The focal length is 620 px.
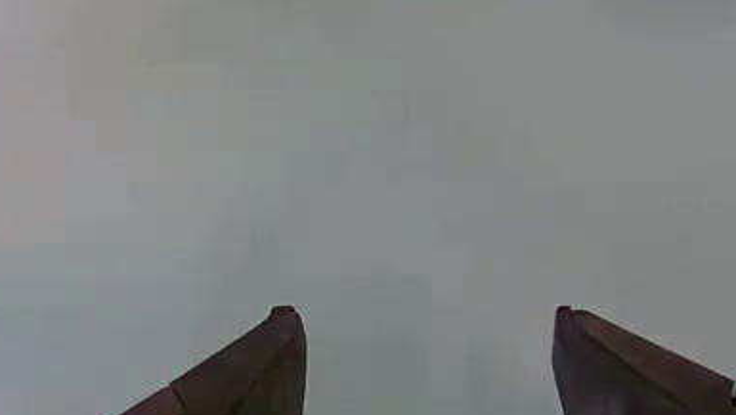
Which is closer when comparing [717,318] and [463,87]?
[717,318]

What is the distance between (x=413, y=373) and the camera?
0.560 feet

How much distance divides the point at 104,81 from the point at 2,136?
0.038m

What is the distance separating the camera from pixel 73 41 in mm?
213

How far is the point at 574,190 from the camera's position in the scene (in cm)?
18.0

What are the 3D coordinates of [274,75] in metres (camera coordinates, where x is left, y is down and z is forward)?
(0.030, -0.042, 0.201)

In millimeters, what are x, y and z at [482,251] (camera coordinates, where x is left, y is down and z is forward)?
(-33, 13, 178)

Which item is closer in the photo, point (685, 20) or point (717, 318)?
point (717, 318)

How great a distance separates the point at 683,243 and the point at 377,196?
8.8 centimetres

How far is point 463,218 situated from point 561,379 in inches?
3.33

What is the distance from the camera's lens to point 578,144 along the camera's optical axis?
0.183 m

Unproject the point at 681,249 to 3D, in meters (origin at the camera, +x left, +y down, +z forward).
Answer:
(-0.088, 0.012, 0.172)

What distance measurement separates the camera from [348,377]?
17.2 cm

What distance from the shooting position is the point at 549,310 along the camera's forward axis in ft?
0.562

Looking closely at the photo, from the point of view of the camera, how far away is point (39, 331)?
0.186 m

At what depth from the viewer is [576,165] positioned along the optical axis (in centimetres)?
18.2

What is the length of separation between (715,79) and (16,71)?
226 millimetres

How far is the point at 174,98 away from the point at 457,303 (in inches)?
4.39

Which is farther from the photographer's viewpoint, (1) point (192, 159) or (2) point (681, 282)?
(1) point (192, 159)

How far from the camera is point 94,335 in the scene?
0.184 m

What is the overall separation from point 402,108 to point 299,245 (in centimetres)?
5.3
